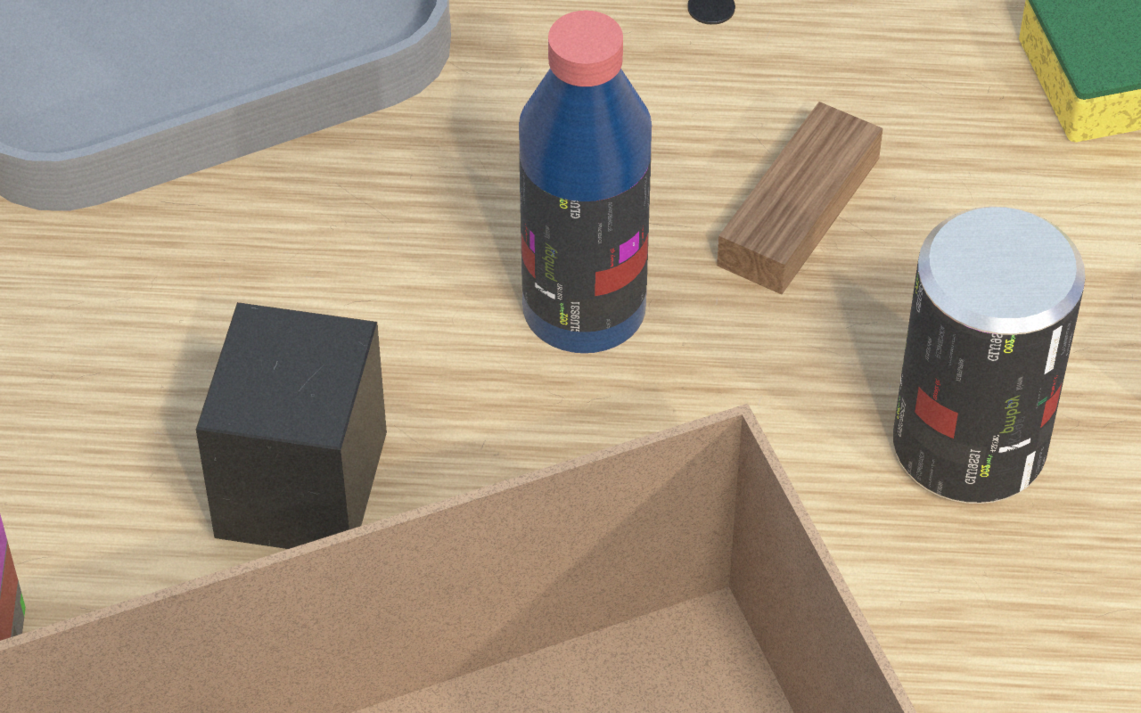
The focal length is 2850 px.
A string stretched from the can at pixel (986, 353) to the block at pixel (291, 426) would measure 0.276 metres.
The estimated depth of the block at pixel (291, 426) from the camera is 1.132 metres.
The camera is separated from the point at (983, 245) by 1.132 metres.
